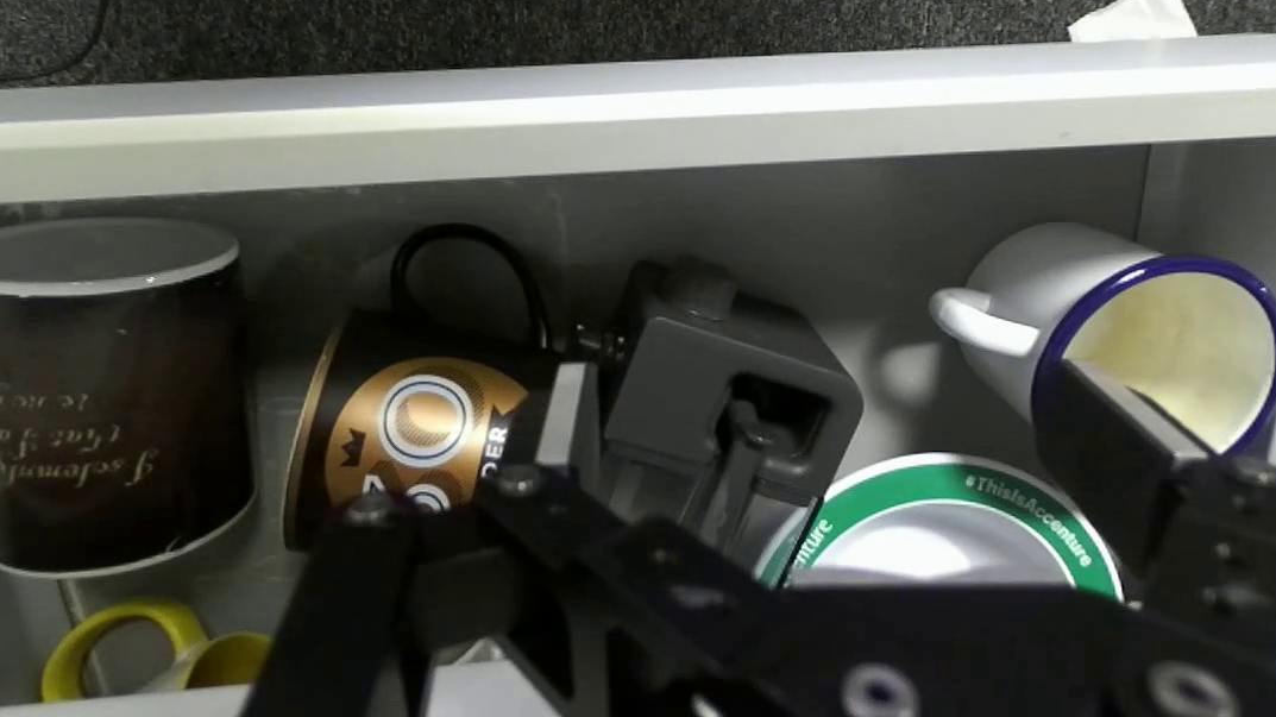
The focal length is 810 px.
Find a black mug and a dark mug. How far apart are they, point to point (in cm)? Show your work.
Black mug: pixel (410, 419), depth ≈ 26.6 cm
Dark mug: pixel (95, 408), depth ≈ 25.3 cm
Gap in the image plane ≈ 9.4 cm
Depth gap = 26.6 − 25.3 = 1.3 cm
Total distance = √(gap in the image plane² + depth gap²) = √(9.4² + 1.3²) = 9.5 cm
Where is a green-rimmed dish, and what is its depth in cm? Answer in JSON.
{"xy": [929, 482], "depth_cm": 33.9}
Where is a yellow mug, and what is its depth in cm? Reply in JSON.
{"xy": [226, 660], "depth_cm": 33.4}
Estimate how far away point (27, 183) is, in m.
0.184
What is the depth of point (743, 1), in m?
0.977
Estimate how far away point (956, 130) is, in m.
0.197
